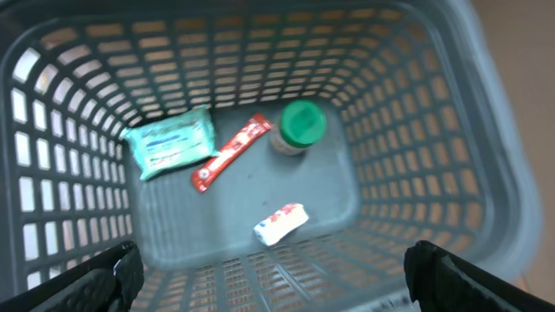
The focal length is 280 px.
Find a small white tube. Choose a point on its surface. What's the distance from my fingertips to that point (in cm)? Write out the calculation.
Where the fingertips would meet: pixel (275, 256), depth ≈ 9.5 cm
Small white tube: pixel (281, 223), depth ≈ 39.5 cm
Ahead = object depth − fingertip depth = 39.5 − 9.5 = 30.0 cm
Right of the fingertips ≈ 0.5 cm
Down from the fingertips ≈ 5.9 cm
Straight-line distance = √(ahead² + right² + down²) = √(30.0² + 0.5² + 5.9²) = 30.6 cm
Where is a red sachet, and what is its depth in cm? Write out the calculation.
Position in the image: (231, 153)
Edge pixels: (195, 186), (265, 119)
Span in the image = √((265 − 195)² + (186 − 119)²) = 97 px
True span ≈ 15.3 cm
Distance = focal length × true span / span in the image = 280 × 15.3 / 97 = 44.2 cm
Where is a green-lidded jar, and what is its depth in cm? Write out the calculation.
Position in the image: (297, 127)
Edge pixels: (282, 113), (313, 143)
Span in the image = √((313 − 282)² + (143 − 113)²) = 43 px
True span ≈ 6.0 cm
Distance = focal length × true span / span in the image = 280 × 6.0 / 43 = 39.1 cm
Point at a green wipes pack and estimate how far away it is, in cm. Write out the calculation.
Position in the image: (169, 142)
Edge pixels: (133, 155), (213, 128)
Span in the image = √((213 − 133)² + (155 − 128)²) = 84 px
True span ≈ 11.9 cm
Distance = focal length × true span / span in the image = 280 × 11.9 / 84 = 39.7 cm
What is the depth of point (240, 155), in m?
0.452
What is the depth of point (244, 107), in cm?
46.0
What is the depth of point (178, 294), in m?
0.309
